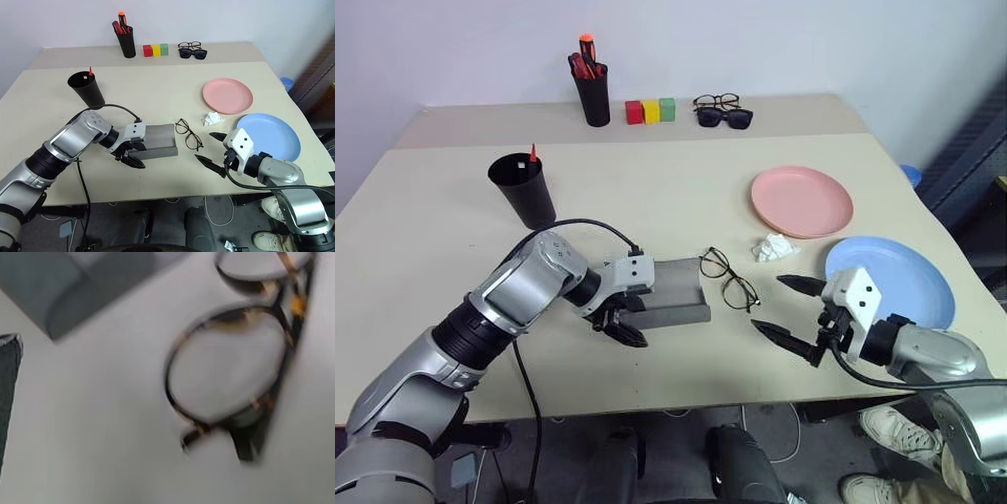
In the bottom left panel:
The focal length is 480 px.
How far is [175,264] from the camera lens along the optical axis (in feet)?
0.72

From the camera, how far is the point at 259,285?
215 mm

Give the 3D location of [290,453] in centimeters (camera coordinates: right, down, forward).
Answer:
(4.3, 2.5, 17.5)

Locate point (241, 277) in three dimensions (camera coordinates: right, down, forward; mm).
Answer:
(34, -46, 219)

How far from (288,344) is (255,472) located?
0.06 metres

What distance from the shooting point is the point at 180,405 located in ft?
0.60

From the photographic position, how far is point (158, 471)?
0.17 meters

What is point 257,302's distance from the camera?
21.1 centimetres

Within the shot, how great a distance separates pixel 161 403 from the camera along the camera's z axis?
18.2 cm

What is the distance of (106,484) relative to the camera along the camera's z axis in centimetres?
16.3

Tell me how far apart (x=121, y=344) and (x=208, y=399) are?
0.04m

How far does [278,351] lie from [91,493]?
9.3 cm

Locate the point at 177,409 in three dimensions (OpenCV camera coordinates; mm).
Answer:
(4, 11, 180)

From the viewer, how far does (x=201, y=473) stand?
0.17 meters

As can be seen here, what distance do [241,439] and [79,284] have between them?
82 millimetres

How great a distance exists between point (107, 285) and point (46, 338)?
3.3 centimetres

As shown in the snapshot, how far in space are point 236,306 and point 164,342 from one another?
37mm

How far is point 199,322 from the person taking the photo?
203mm
